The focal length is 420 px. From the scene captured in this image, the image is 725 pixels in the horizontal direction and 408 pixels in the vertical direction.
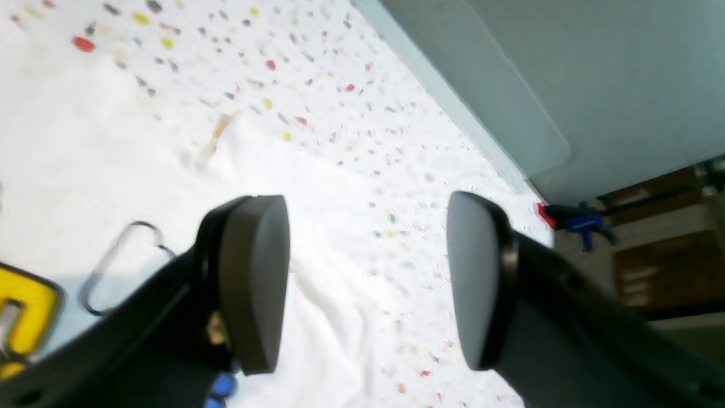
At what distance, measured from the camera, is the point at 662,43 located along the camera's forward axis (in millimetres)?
576

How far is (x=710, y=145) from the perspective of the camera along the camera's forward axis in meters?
0.640

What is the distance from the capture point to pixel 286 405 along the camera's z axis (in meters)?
0.319

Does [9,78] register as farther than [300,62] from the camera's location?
No

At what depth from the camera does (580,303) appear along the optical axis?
0.069 m

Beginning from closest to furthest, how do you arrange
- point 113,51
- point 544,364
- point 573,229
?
point 544,364, point 113,51, point 573,229

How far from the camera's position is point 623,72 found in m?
0.614

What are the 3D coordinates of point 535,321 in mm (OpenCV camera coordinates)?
(33, 22, 78)

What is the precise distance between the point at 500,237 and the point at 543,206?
2.489 ft

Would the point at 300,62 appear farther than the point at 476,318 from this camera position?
Yes

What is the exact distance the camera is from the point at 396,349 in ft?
1.377

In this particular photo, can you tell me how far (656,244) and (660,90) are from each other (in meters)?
1.302

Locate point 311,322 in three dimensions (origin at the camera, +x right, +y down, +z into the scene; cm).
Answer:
(-4.5, 10.5, 36.3)

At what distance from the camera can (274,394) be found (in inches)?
12.44

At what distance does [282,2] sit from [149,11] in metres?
0.165

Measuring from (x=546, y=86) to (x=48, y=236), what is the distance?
25.85 inches

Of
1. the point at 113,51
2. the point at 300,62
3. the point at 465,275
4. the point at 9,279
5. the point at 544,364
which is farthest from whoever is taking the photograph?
the point at 300,62

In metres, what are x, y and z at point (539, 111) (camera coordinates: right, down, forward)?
(0.287, -0.148, 0.690)

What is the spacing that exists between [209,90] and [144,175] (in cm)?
10.6

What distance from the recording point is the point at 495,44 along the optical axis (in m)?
0.640

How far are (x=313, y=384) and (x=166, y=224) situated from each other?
17.5 centimetres

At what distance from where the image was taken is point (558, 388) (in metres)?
0.072
